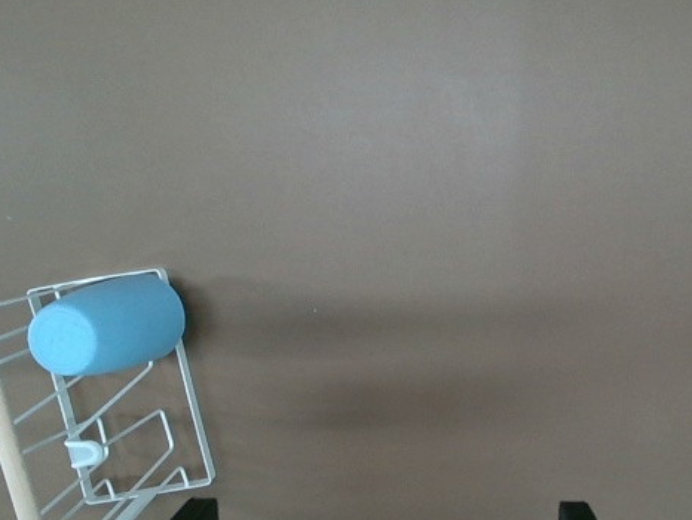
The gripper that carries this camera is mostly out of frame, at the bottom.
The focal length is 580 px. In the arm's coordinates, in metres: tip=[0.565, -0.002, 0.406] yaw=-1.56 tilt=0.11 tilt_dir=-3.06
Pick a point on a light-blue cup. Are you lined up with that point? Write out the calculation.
Light-blue cup: at (121, 323)
Where the gripper would land: (414, 274)
Gap right in the picture ≈ -0.223 m
Gap up in the picture ≈ -0.012 m
Picture right, in the arm's axes = (cos(yaw), sin(yaw)) = (cos(-1.56), sin(-1.56)) = (0.011, -1.000)
Picture up, in the arm's axes = (-sin(yaw), cos(yaw)) = (1.000, 0.011)
Move = gap right × picture right + gap up × picture up = -0.223 × (0.011, -1.000) + (-0.012) × (1.000, 0.011) = (-0.014, 0.223) m
Goal = tip + move = (0.565, -0.002) + (-0.014, 0.223) = (0.551, 0.221) m
Distance to move = √((-0.014)² + 0.223²) = 0.223 m
Lined up (within 0.02 m)? 0.223 ≥ 0.02, so no
